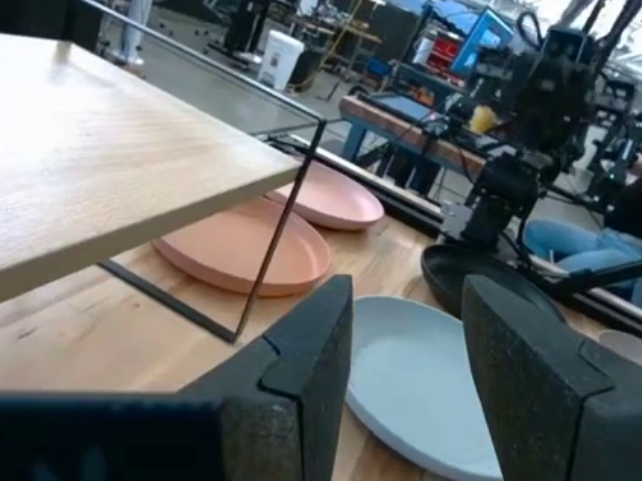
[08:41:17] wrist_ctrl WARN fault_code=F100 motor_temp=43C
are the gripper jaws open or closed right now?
open
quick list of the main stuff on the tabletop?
pink and orange plates, a light grey-blue plate, a black dish, a wooden shelf with a black metal frame
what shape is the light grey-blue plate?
round
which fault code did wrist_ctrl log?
F100
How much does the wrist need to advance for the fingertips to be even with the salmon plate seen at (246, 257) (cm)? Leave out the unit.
34.0
